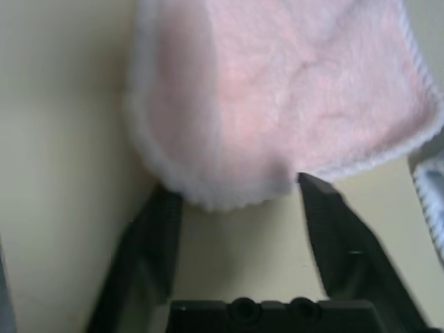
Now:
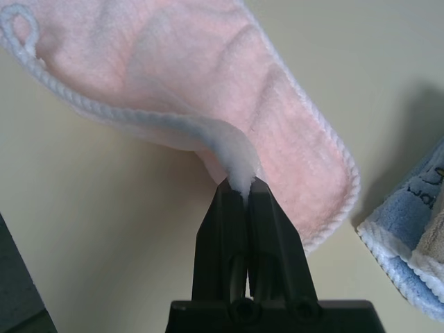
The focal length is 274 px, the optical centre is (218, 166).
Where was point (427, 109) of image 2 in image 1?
out of view
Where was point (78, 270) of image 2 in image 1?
[63, 42]
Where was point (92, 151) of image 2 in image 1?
out of view
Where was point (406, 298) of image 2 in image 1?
out of view
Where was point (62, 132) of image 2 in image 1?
out of view
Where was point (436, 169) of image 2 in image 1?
out of view
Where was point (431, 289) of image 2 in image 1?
out of view
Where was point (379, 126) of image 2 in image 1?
out of view
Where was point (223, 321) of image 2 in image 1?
on the gripper
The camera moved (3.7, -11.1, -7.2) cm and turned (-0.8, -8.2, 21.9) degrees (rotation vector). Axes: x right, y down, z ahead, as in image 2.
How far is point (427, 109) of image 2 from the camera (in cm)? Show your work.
In image 1: out of view, so can't triangulate
Depth ≈ 30.7 cm
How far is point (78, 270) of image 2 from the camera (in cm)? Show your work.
In image 1: (63, 42)
Lens distortion: small
Corrected for the turn = (63, 42) rotated by (0.8, 8.2, -21.9) degrees = (78, 102)
Shift in y = 102 − 270 = -168 px
Pixels from centre = 102 − 166 = -64 px
Depth = (focal length × move down − pixels from centre × move ahead) / shift = (274 × (-11.1) − (-64) × (-7.2)) / (-168) = (-3041.4 − 460.8) / (-168) = -3502.2 / (-168) = 20.8 cm
